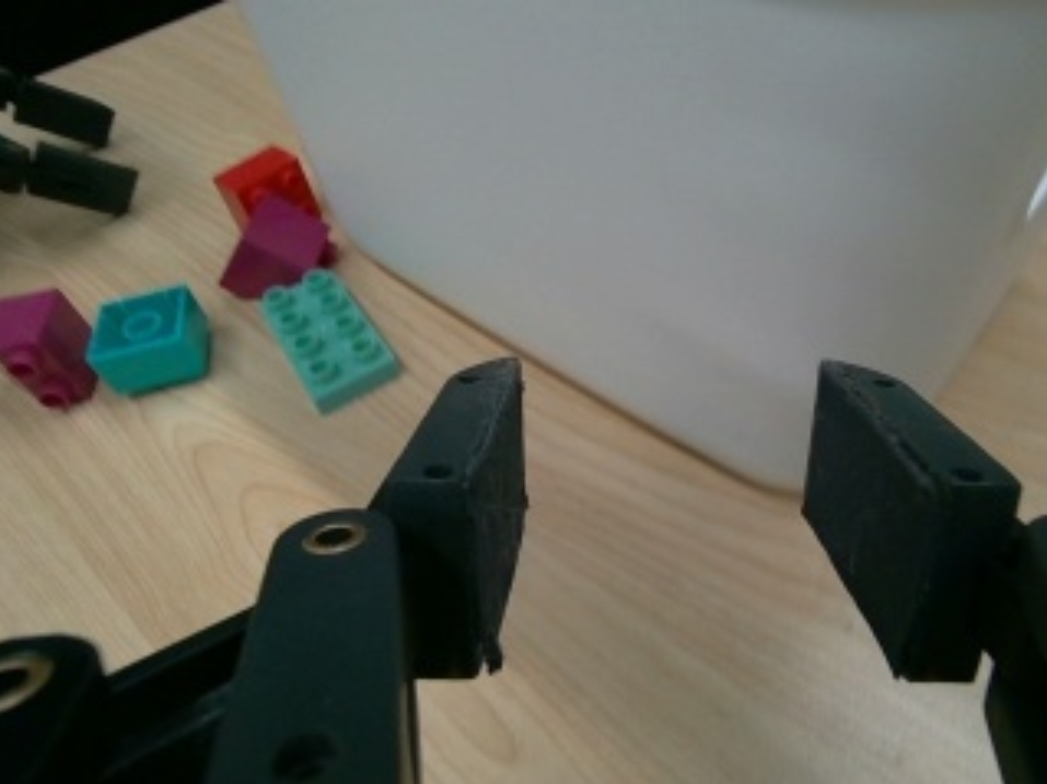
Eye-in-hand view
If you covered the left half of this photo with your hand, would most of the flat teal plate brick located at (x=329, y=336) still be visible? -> no
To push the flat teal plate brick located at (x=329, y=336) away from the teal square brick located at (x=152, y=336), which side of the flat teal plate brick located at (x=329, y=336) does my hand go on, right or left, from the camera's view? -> left
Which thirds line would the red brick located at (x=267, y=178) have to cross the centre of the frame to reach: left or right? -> right
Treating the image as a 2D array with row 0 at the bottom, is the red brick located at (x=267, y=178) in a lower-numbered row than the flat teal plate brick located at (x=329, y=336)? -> no
